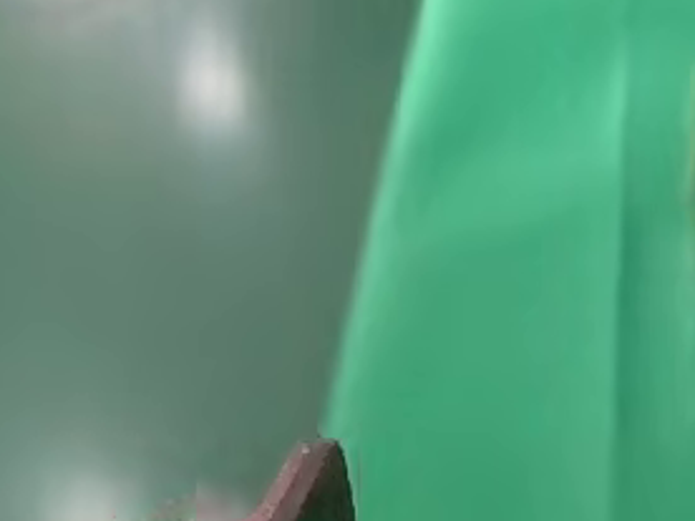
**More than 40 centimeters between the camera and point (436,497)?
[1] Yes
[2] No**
1

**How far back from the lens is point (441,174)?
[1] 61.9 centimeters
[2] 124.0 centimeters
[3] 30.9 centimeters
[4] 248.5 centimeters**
1

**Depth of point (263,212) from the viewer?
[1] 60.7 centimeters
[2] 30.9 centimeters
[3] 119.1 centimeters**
1

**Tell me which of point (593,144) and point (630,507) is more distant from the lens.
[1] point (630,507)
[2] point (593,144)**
2

